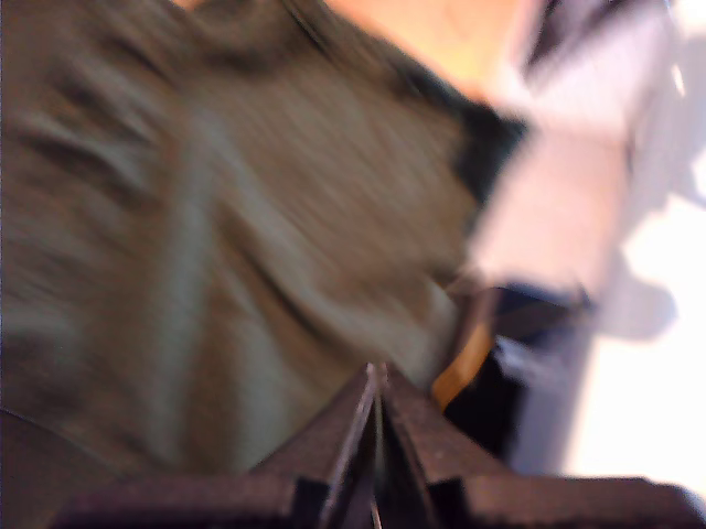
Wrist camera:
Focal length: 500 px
The 3D distance between the point at column 656, row 25 and the point at column 103, row 311 comes to three hundred thirty-three millimetres.
The point at column 84, row 306 lies at a distance from the point at column 129, row 87 of about one hundred twenty-three millimetres.
The point at column 519, row 325 appears at a camera distance of two hundred twenty-four millimetres.
Along the camera's viewing axis, the point at column 656, row 25 is two hundred eighty-nine millimetres out.
The distance from the point at column 23, row 344 to the point at column 519, row 325 is two hundred fifteen millimetres.
Seen from the camera, the point at column 103, row 311 lies at a depth of two hundred twenty millimetres.
Looking through the camera, the point at column 129, row 87 is about two hundred sixty-seven millimetres away.
The point at column 84, row 306 is at a depth of two hundred twenty-one millimetres.
